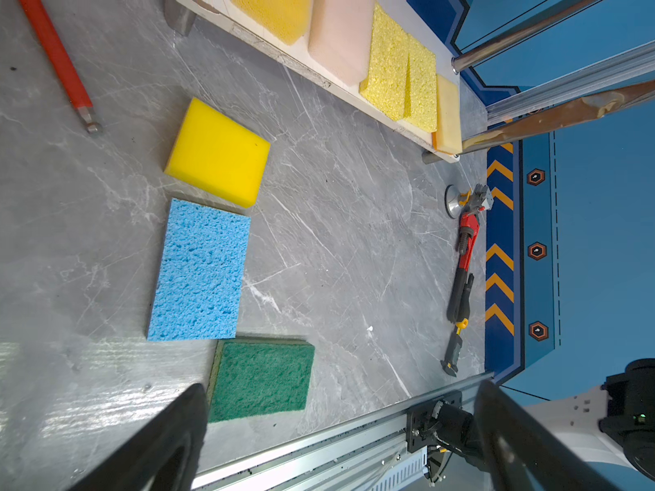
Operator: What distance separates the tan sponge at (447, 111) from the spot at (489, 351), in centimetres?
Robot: 64.7 cm
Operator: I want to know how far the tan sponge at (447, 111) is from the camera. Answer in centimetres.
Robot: 46.0 cm
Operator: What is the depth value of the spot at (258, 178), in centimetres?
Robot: 30.7 cm
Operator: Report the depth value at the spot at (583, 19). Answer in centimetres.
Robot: 55.2 cm
